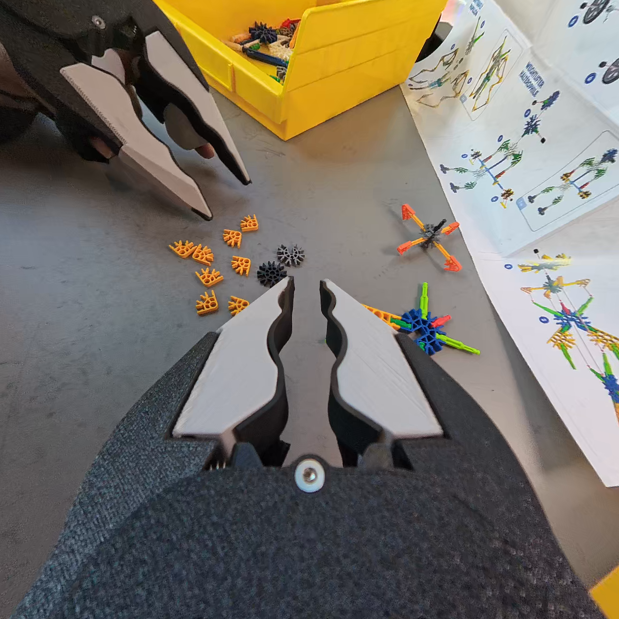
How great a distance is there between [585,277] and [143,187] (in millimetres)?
378

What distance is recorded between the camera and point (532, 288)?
235mm

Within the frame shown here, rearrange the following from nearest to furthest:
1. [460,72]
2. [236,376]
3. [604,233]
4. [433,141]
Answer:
[236,376], [604,233], [433,141], [460,72]

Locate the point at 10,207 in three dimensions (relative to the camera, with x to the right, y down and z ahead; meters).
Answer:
(-0.217, -0.074, 0.189)

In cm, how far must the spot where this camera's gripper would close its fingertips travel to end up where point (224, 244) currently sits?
9.6

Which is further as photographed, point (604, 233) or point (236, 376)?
point (604, 233)

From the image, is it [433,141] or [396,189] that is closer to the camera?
[396,189]

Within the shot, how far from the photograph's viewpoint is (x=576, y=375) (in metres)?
0.190

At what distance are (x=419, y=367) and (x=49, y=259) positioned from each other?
239 mm

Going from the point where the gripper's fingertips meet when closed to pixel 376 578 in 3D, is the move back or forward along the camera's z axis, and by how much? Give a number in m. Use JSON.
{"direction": "back", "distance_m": 0.113}

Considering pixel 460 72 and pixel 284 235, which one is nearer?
pixel 284 235

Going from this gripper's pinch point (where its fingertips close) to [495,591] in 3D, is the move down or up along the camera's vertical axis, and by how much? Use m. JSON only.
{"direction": "down", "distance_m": 0.056}

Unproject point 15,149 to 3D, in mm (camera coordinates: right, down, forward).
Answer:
(-239, -130, 212)

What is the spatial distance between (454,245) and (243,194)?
0.209 metres

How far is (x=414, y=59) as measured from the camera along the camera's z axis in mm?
361

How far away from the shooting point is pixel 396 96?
0.369 meters

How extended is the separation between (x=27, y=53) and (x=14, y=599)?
25.6 cm

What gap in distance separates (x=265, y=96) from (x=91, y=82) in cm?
13.6

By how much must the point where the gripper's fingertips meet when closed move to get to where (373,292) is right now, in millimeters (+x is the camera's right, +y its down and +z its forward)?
(53, 1, 63)

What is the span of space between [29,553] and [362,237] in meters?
0.277

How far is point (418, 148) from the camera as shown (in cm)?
32.2

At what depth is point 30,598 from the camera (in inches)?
1.65

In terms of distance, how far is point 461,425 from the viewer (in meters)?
0.065

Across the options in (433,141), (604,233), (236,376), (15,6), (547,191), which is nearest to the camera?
(236,376)

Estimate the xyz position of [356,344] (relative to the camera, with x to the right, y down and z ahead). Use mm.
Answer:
(16, 12, 91)

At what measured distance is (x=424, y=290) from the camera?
219mm

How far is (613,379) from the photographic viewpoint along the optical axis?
0.603 feet
